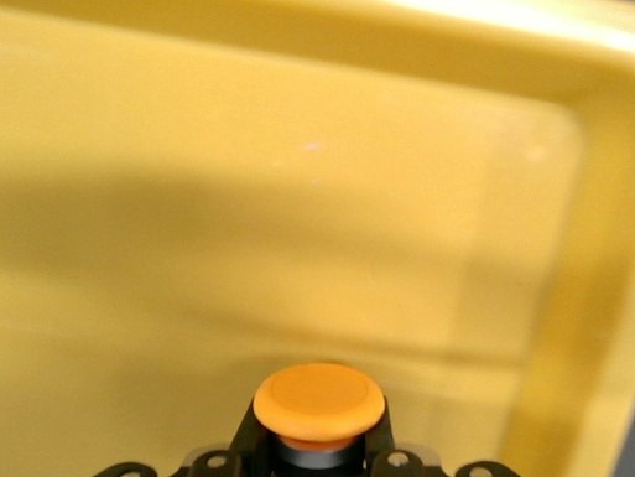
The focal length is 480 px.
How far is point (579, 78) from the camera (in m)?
0.135
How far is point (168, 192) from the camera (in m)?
0.154
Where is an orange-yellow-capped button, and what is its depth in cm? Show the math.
Position in the image: (316, 403)
Opposite edges: (253, 405), (384, 405)
Size in the image = 384 - 253 = 131 px
Real size ≈ 3.8 cm
Distance from the camera = focal length * real size / size in the image = 480 * 3.8 / 131 = 13.9 cm
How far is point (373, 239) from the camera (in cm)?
16.1
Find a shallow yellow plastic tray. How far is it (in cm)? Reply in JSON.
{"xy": [433, 179], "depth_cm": 15.6}
